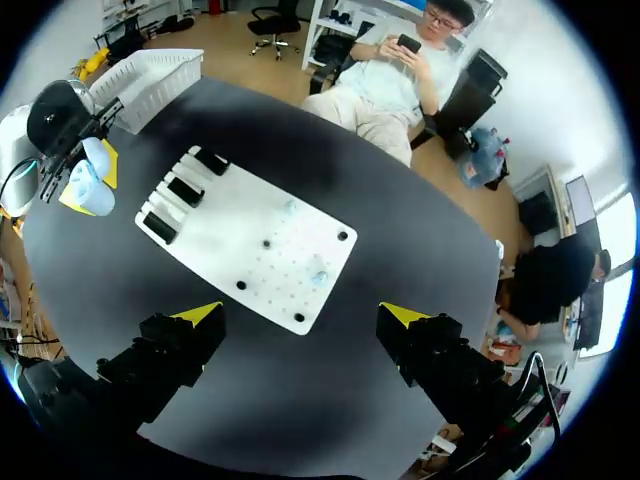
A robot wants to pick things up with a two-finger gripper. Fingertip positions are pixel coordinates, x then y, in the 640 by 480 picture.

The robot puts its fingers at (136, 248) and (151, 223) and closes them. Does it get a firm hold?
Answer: No

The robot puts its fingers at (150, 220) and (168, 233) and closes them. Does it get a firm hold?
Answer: No

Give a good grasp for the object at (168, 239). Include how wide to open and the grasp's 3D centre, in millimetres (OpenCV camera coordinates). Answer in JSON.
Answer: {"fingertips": [[155, 242], [172, 217]], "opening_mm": 43, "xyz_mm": [-198, -4, 240]}

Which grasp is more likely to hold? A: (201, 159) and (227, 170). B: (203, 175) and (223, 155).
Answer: B

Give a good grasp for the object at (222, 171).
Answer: [[204, 175], [223, 154]]

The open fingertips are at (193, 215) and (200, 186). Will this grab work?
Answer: Yes

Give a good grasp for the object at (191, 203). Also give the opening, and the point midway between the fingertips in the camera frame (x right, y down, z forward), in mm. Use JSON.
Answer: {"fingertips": [[181, 209], [199, 185]], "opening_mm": 43, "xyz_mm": [-164, -50, 259]}

